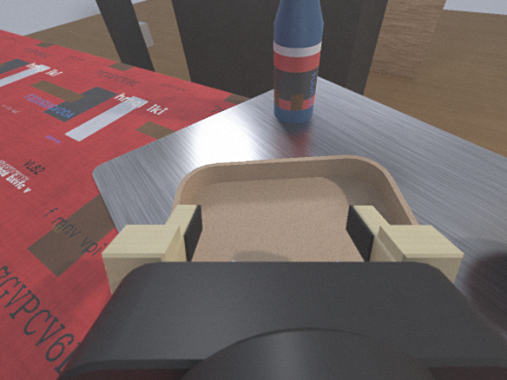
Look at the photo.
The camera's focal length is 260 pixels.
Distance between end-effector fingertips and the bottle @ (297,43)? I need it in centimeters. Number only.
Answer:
15.2
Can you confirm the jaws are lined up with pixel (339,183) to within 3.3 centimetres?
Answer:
No.
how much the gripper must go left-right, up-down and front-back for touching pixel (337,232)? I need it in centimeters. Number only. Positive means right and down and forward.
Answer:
[4.4, 2.8, 2.6]
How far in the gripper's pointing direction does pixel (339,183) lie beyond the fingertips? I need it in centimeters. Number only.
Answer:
6.6
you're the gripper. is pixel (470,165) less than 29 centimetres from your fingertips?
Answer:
Yes.
